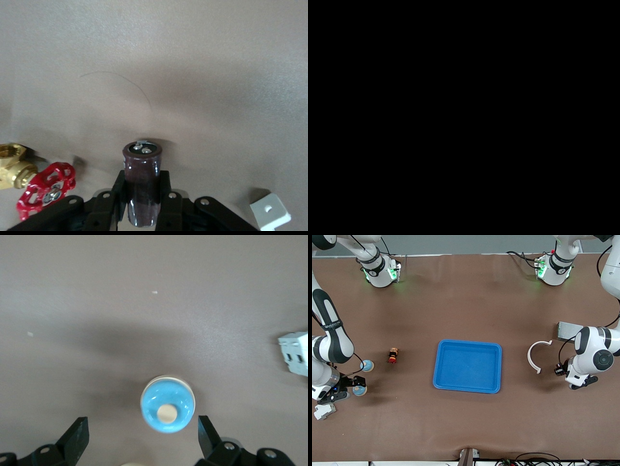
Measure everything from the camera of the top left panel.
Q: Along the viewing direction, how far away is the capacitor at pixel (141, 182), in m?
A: 0.131 m
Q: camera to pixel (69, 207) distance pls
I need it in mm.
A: 104 mm
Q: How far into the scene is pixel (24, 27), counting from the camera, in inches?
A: 5.7 in
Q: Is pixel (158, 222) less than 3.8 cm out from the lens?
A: No
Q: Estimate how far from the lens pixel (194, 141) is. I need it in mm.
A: 160 mm
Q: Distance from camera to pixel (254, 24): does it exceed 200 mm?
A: No
